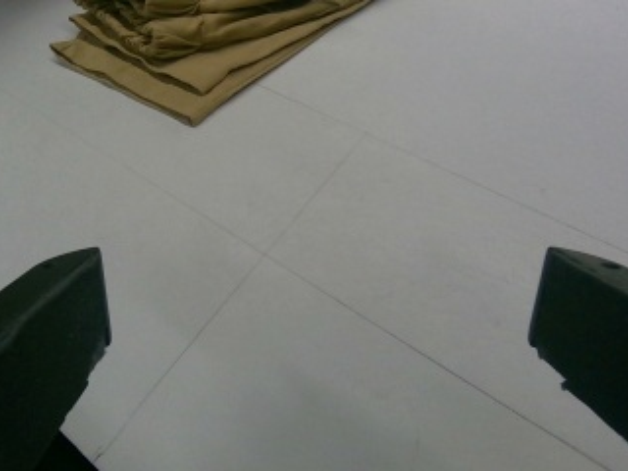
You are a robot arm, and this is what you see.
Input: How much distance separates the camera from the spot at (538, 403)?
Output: ~6.7 in.
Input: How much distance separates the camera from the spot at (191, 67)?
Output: ~10.0 in.
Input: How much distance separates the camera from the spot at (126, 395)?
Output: ~6.6 in.
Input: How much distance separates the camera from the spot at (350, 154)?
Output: ~9.2 in.
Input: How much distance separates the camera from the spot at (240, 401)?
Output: ~6.6 in.
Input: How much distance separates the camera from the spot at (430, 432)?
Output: ~6.5 in.
